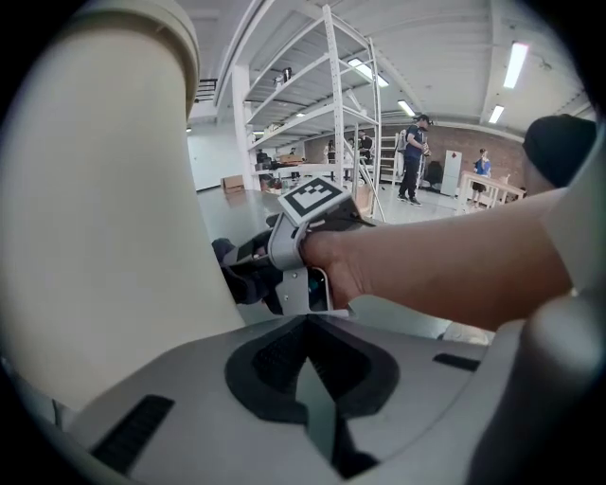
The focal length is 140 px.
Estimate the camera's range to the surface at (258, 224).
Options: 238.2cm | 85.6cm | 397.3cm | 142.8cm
85.6cm
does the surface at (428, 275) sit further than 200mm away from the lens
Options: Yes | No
No
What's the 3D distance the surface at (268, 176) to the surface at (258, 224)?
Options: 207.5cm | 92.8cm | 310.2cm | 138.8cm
207.5cm
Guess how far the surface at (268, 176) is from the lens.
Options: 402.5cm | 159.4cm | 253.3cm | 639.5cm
253.3cm
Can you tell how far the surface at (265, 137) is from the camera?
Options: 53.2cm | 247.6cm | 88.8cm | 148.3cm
148.3cm
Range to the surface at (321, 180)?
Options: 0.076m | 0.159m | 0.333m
0.159m
